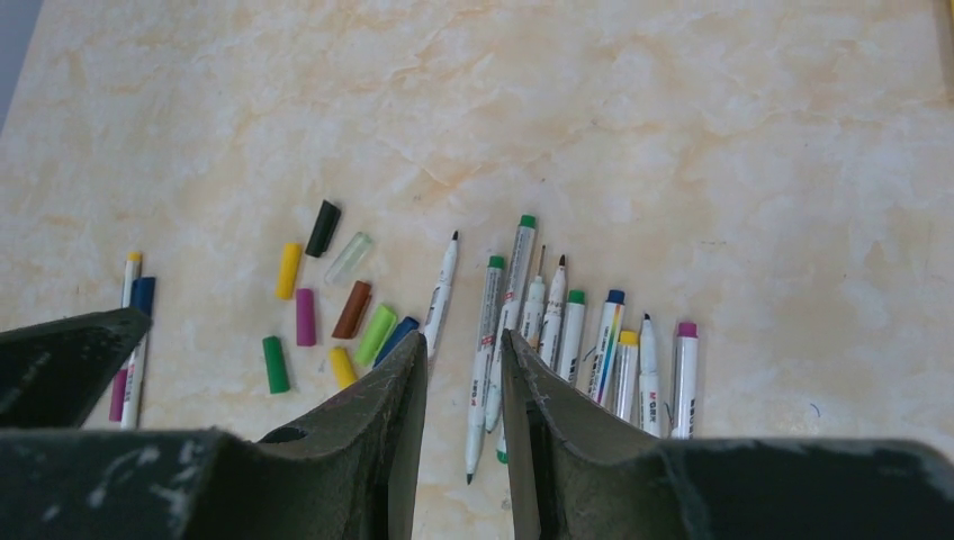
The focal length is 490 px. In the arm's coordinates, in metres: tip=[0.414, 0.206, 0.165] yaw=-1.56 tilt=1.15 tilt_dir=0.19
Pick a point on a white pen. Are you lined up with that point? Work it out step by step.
White pen: at (495, 267)
Spot straight below the gripper: (558, 366)
Error right in the image ≈ -0.035 m
Error up in the image ≈ 0.060 m
Image right, in the arm's axes = (cos(yaw), sin(yaw)) = (cos(-1.56), sin(-1.56)) = (0.011, -1.000)
Image up, in the arm's axes = (-sin(yaw), cos(yaw)) = (1.000, 0.011)
Move = error right × image right + error up × image up = -0.035 × (0.011, -1.000) + 0.060 × (1.000, 0.011) = (0.060, 0.036) m
New position = tip + move = (0.414, 0.206) + (0.060, 0.036) = (0.474, 0.242) m
Distance to move = √(0.060² + 0.036²) = 0.070 m
Lined up (within 0.02 m)? 0.070 ≥ 0.02, so no
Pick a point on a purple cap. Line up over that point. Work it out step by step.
Purple cap: at (303, 295)
Spot straight below the gripper: (558, 366)
Error right in the image ≈ -0.178 m
Error up in the image ≈ 0.052 m
Image right, in the arm's axes = (cos(yaw), sin(yaw)) = (cos(-1.56), sin(-1.56)) = (0.011, -1.000)
Image up, in the arm's axes = (-sin(yaw), cos(yaw)) = (1.000, 0.011)
Move = error right × image right + error up × image up = -0.178 × (0.011, -1.000) + 0.052 × (1.000, 0.011) = (0.050, 0.179) m
New position = tip + move = (0.414, 0.206) + (0.050, 0.179) = (0.464, 0.385) m
Distance to move = √(0.050² + 0.179²) = 0.186 m
Lined up before the move (within 0.02 m)? 0.186 ≥ 0.02, so no
